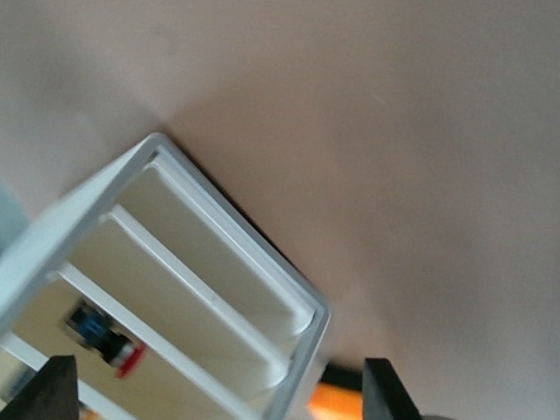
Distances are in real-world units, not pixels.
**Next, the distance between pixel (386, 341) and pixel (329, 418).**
6.4 inches

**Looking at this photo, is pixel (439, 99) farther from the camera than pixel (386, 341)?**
No

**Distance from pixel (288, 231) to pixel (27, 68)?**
12.8 inches

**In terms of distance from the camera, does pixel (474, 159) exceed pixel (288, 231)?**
No

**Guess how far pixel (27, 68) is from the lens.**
19.6 inches

